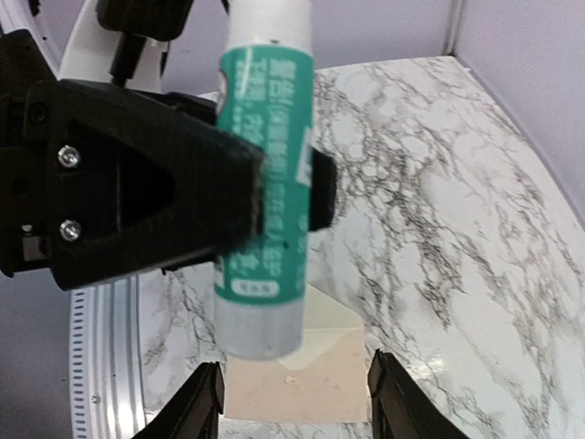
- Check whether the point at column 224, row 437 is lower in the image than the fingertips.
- yes
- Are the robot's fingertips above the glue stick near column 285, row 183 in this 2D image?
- no
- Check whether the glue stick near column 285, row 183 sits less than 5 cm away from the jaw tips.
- no
